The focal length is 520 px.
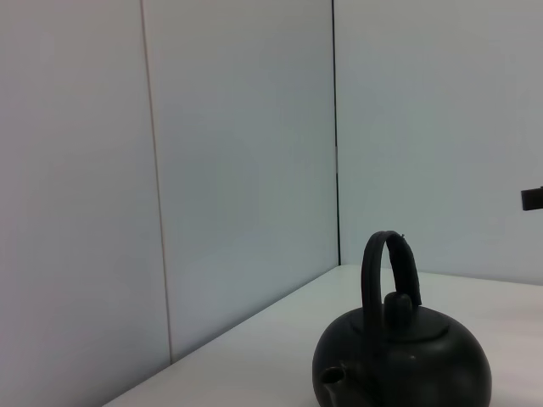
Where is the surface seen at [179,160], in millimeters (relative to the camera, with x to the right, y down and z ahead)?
(-92, -48, 549)

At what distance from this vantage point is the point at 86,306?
18.33 inches

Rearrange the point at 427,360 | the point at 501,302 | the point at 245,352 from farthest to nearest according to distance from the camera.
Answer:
the point at 501,302
the point at 245,352
the point at 427,360

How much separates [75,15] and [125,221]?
0.610ft

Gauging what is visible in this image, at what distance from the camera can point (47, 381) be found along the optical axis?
439 mm

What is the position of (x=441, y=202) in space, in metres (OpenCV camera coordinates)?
(0.264, -0.005, 0.779)

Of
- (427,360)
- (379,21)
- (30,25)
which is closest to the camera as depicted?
(427,360)

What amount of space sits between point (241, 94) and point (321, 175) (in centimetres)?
23.5

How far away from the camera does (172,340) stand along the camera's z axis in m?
0.561

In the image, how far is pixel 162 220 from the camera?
53.5 centimetres

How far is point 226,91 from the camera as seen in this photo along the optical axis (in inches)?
23.89

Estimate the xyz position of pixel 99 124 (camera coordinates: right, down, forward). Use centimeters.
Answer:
(-14.8, -7.3, 46.4)

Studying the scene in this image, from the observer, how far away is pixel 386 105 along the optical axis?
2.603ft

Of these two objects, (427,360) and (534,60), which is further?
(534,60)

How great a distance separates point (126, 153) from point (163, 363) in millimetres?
226

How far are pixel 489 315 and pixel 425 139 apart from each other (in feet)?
0.899

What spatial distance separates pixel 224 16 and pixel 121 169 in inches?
9.03

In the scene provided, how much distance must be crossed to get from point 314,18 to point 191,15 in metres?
0.272

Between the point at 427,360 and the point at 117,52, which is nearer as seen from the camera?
the point at 427,360

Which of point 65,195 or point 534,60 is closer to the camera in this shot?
point 65,195

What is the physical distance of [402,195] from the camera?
807 mm

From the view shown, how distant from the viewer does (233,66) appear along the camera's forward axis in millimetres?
615

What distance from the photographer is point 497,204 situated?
74.0cm
